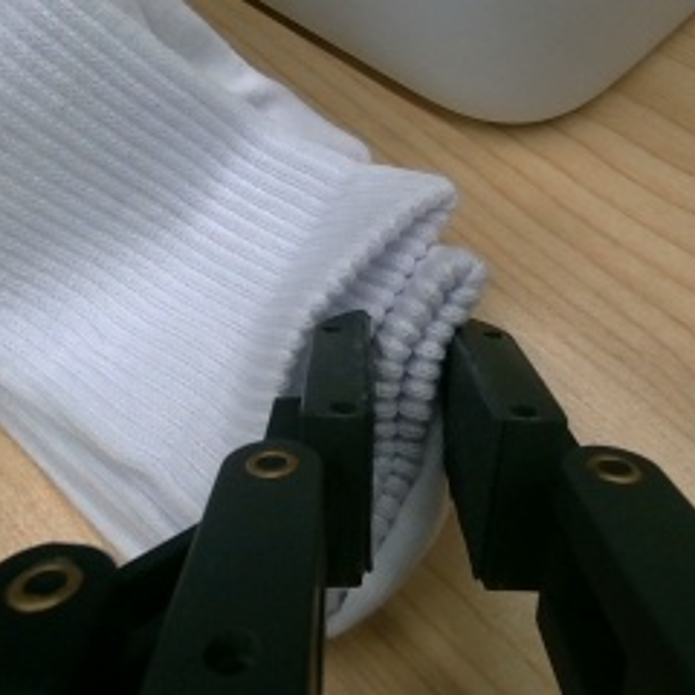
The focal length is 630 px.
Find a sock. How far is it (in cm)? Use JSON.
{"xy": [102, 247], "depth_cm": 11.4}
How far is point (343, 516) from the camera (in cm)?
7.6
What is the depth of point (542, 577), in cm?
7.6
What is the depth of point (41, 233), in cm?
10.7
